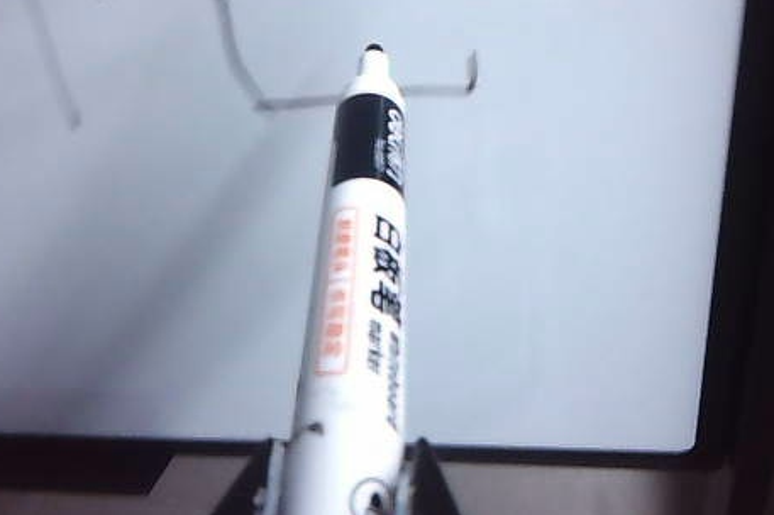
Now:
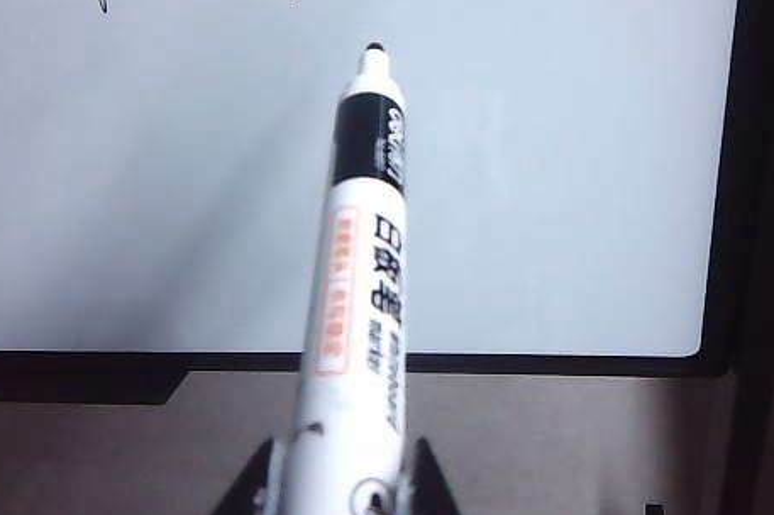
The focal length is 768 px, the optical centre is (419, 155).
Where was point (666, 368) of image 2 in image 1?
[661, 460]
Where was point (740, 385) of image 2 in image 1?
[733, 487]
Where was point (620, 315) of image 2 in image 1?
[610, 417]
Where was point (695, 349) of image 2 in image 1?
[690, 443]
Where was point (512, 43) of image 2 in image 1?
[496, 164]
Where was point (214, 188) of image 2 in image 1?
[193, 292]
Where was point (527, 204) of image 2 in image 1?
[514, 313]
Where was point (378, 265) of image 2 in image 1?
on the gripper
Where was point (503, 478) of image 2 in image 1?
[498, 510]
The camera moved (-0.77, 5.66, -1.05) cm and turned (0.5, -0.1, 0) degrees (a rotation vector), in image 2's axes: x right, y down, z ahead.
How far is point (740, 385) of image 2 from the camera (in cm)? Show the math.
In image 1: (733, 487)
Lens distortion: small
Without the rotation = (733, 487) rotated by (-0.5, 0.1, 0) degrees = (736, 495)
Parallax in y = 495 - 385 = 110 px
Pixels from centre = 495 - 155 = 340 px
Depth = (focal length * move down - pixels from centre * move ahead) / parallax = (768 * 5.66 - 340 * (-1.05)) / 110 = (4346.88 - (-357)) / 110 = 4703.88 / 110 = 42.8 cm
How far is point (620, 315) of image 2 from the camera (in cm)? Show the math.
In image 1: (610, 417)
Lens distortion: small
Without the rotation = (610, 417) rotated by (-0.5, 0.1, 0) degrees = (612, 425)
Parallax in y = 425 - 315 = 110 px
Pixels from centre = 425 - 155 = 270 px
Depth = (focal length * move down - pixels from centre * move ahead) / parallax = (768 * 5.66 - 270 * (-1.05)) / 110 = (4346.88 - (-283.5)) / 110 = 4630.38 / 110 = 42.1 cm
